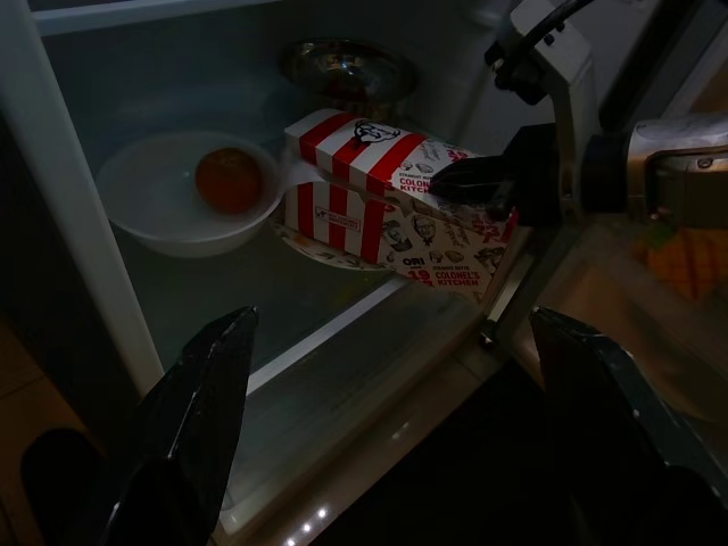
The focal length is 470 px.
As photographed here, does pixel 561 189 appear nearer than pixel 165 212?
Yes

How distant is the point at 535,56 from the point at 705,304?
302mm

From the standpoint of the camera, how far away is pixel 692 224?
26.0 cm

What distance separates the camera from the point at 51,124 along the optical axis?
0.133 m

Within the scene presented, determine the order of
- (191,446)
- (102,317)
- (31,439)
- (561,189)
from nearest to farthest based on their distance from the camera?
(191,446) < (102,317) < (561,189) < (31,439)

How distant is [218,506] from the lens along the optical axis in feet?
0.257

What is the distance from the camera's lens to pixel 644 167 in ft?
0.860

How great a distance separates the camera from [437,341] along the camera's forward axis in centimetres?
66.4

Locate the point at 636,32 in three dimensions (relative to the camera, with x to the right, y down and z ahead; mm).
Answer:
(247, -214, 414)

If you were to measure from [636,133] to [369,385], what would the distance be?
0.424m

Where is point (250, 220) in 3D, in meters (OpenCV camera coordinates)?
(-0.113, -0.046, 0.448)

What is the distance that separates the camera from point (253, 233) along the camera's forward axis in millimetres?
438

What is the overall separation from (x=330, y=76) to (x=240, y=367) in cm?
54.4

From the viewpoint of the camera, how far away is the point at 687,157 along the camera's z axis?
0.248 meters

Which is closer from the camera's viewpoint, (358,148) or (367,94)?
(358,148)

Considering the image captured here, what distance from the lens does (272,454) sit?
0.505m

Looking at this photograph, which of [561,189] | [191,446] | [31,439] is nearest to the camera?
[191,446]

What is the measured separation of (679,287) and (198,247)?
439 millimetres

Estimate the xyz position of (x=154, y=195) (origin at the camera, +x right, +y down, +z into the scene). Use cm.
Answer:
(-20.1, -6.8, 43.3)

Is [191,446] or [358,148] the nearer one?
[191,446]

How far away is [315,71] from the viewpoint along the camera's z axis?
0.566 meters

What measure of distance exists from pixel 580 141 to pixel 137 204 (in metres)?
0.366

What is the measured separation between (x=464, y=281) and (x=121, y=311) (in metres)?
0.287
